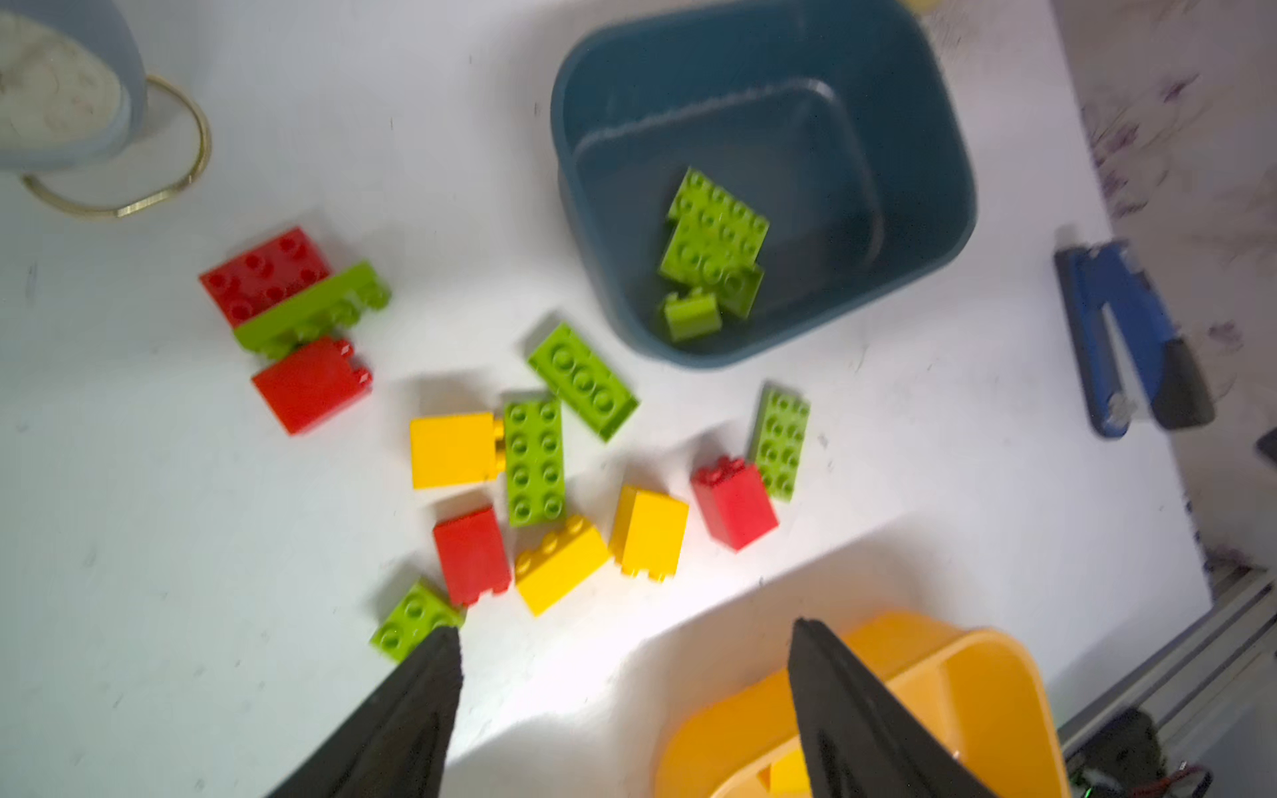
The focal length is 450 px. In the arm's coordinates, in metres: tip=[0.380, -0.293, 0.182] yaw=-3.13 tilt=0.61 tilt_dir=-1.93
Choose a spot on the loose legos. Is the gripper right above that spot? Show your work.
Loose legos: at (533, 463)
Where the gripper would land: (554, 521)
Gap right in the image ≈ -0.012 m
Gap up in the image ≈ 0.030 m
Image right, in the arm's axes = (cos(yaw), sin(yaw)) = (cos(-3.13), sin(-3.13)) = (-1.000, -0.012)
Image up, in the arm's axes = (-sin(yaw), cos(yaw)) = (0.012, -1.000)
Move = gap right · image right + gap up · image up = -0.012 · (-1.000, -0.012) + 0.030 · (0.012, -1.000) = (0.012, -0.030) m
Goal = tip + move = (0.380, -0.293) + (0.012, -0.030) = (0.392, -0.323) m
Distance to move = √(0.012² + (-0.030)²) = 0.032 m
Lined up (within 0.02 m)? 0.032 ≥ 0.02, so no
